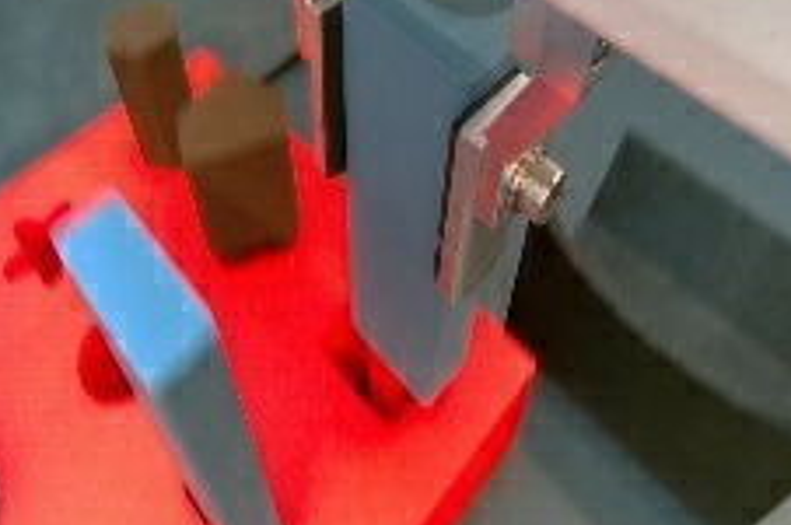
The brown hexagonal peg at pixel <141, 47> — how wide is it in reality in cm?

3

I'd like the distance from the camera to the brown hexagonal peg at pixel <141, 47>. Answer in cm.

23

